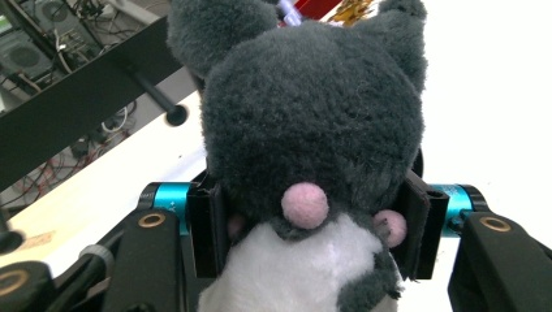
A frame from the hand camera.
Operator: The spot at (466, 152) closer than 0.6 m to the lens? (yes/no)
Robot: yes
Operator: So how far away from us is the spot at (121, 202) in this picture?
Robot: 0.30 m
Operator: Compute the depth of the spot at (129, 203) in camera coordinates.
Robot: 0.29 m
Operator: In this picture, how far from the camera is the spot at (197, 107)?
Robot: 0.37 m
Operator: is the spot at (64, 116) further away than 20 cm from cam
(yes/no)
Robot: no
